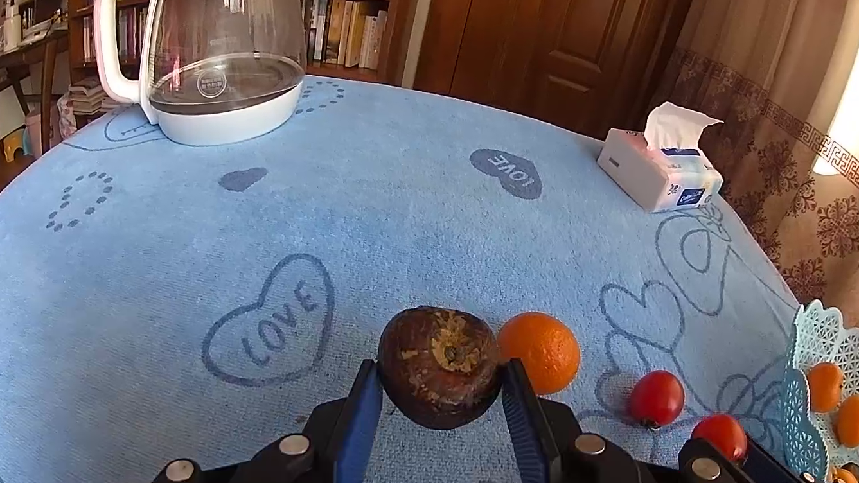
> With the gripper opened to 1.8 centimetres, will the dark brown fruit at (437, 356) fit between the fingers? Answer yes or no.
No
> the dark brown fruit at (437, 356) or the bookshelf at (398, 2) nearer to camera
dark brown fruit
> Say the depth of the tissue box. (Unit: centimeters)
32.3
